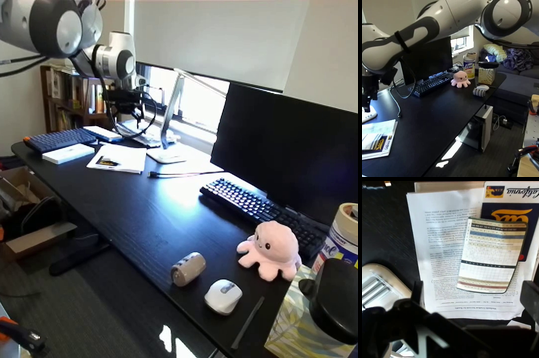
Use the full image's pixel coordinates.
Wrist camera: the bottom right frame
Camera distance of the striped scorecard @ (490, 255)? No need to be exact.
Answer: approximately 0.32 meters
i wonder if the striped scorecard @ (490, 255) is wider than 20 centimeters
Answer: nope
